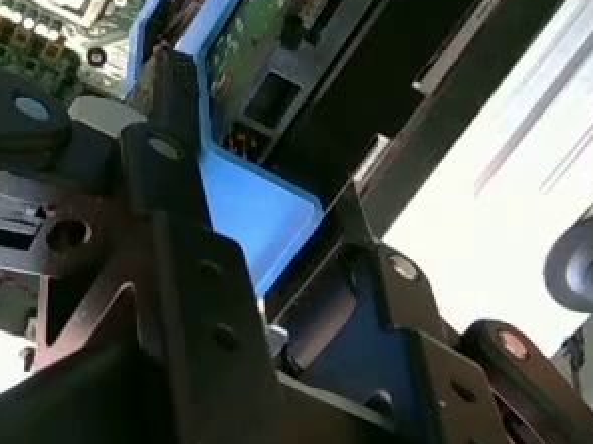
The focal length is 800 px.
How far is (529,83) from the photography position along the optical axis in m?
0.499

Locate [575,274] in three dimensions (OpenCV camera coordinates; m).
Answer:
(0.186, 0.035, 0.570)

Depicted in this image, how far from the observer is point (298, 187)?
13.1cm

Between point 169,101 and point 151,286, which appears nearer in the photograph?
point 151,286

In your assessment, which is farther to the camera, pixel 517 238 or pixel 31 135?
pixel 517 238

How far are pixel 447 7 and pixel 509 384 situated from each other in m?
0.060

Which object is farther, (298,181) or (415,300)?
(298,181)

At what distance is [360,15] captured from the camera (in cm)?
13.2

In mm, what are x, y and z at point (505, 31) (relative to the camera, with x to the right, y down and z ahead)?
(74, -68, 294)

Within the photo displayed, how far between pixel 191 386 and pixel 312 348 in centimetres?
5.7

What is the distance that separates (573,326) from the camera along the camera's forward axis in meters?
0.607

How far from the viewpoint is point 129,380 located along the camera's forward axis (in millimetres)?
78

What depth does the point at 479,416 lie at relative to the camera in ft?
0.313

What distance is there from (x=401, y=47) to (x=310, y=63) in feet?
0.049

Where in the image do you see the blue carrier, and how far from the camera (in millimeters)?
(252,215), 128 millimeters

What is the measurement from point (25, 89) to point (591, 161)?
484 mm

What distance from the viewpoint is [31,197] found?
0.100 metres

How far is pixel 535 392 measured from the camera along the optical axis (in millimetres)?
115
